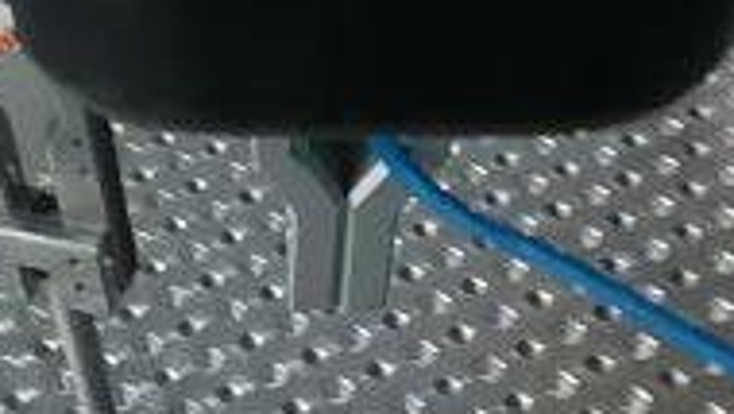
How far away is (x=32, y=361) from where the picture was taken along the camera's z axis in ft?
1.147

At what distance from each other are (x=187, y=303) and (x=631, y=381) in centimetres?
13.5

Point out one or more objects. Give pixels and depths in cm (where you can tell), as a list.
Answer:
- metal clip (5, 191): 21.7 cm
- blue cable (693, 338)

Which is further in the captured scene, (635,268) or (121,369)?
(635,268)

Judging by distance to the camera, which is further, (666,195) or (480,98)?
(666,195)

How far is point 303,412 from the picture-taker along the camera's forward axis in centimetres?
34.2

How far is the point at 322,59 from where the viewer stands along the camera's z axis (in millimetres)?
88

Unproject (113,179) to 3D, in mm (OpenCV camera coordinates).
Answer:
(-47, -5, 213)

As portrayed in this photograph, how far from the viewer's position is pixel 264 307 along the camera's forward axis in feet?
1.203

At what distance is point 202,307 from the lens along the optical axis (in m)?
0.366

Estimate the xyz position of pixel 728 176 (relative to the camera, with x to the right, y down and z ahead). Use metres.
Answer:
(0.121, -0.010, 0.414)

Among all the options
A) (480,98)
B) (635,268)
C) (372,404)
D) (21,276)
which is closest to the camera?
(480,98)

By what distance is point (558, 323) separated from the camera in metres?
0.364

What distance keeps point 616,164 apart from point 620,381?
0.305 ft

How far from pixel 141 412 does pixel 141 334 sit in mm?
29

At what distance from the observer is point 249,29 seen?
0.085 metres

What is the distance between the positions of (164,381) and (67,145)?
0.156 meters

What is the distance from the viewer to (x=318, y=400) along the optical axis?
1.120 feet
